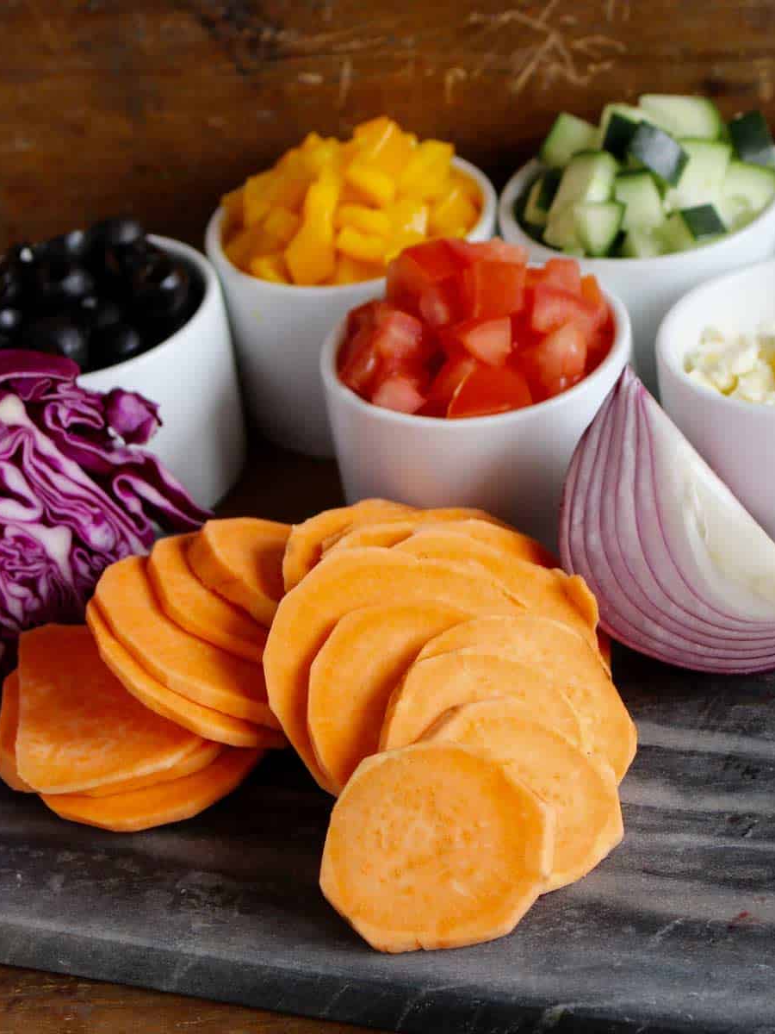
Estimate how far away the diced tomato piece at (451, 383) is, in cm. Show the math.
Opposite edges: (468, 355), (432, 416)
Actual size ~ 8.8 cm
Size in the image = sqrt((468 - 432)**2 + (416 - 355)**2) = 71 px
Focal length ~ 1600 px
Distance = focal length * actual size / size in the image = 1600 * 8.8 / 71 = 198.3 cm
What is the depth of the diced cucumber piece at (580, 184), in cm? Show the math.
Opposite edges: (551, 209), (615, 160)
Actual size ~ 11.3 cm
Size in the image = sqrt((615 - 551)**2 + (209 - 160)**2) = 81 px
Distance = focal length * actual size / size in the image = 1600 * 11.3 / 81 = 223.2 cm
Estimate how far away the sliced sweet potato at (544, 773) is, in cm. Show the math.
Opposite edges: (464, 706), (596, 867)
Actual size ~ 21.0 cm
Size in the image = sqrt((596 - 464)**2 + (867 - 706)**2) = 208 px
Distance = focal length * actual size / size in the image = 1600 * 21.0 / 208 = 161.5 cm
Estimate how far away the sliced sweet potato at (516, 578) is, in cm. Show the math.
Opposite edges: (398, 542), (597, 635)
Actual size ~ 24.8 cm
Size in the image = sqrt((597 - 398)**2 + (635 - 542)**2) = 220 px
Distance = focal length * actual size / size in the image = 1600 * 24.8 / 220 = 180.4 cm
